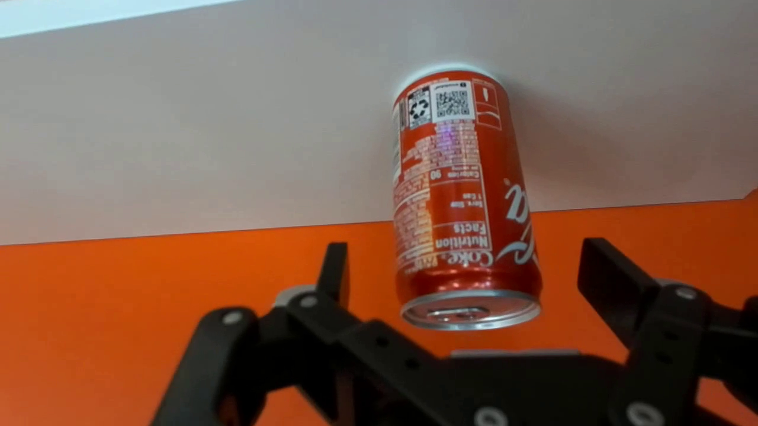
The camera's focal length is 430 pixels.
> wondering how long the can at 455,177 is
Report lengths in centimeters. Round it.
12 centimeters.
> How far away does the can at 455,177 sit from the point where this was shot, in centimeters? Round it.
17 centimeters.
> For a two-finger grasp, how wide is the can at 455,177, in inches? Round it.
2 inches.
